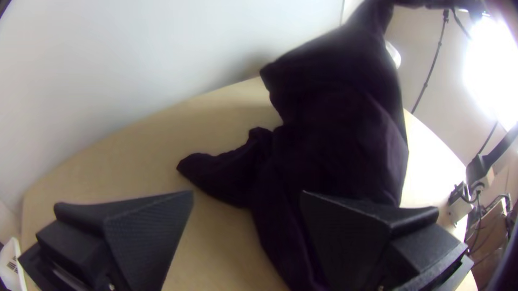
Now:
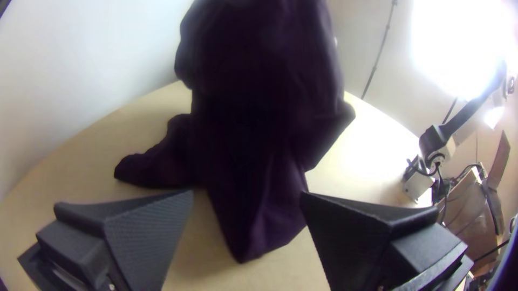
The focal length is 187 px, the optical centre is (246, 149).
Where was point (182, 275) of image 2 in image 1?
[260, 279]
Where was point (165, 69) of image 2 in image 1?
[232, 65]
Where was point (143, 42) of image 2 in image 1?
[212, 35]
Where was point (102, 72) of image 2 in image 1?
[167, 61]
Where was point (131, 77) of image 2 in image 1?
[197, 69]
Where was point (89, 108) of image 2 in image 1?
[150, 95]
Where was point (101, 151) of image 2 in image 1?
[169, 143]
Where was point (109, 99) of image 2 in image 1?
[172, 89]
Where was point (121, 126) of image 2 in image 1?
[191, 119]
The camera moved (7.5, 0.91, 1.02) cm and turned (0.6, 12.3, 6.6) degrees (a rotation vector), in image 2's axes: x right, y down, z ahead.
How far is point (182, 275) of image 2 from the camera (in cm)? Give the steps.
In image 1: (260, 279)
Lens distortion: too large to triangulate
Estimated depth: about 18.2 cm
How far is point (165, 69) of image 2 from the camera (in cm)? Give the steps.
In image 1: (232, 65)
Lens distortion: too large to triangulate
Estimated depth: about 57.6 cm
